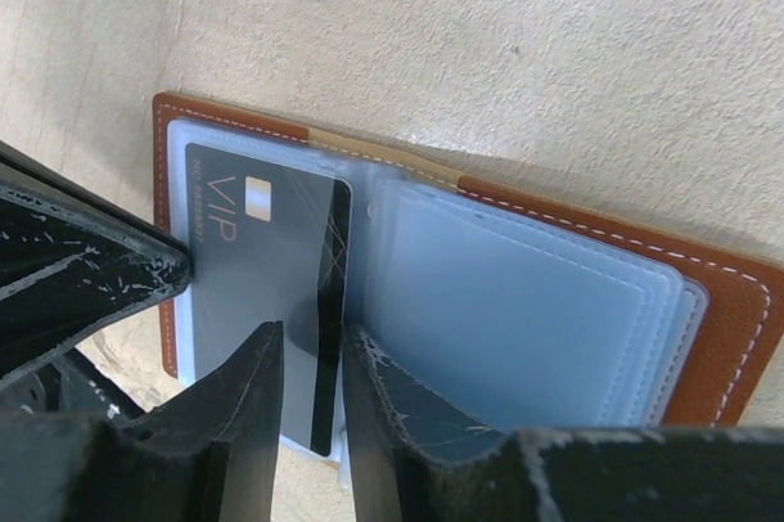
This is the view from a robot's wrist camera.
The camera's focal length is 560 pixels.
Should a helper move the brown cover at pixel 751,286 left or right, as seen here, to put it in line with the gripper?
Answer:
Left.
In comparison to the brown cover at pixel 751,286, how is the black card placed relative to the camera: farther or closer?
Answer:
Farther.
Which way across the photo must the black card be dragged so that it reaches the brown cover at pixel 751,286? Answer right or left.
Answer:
Right.
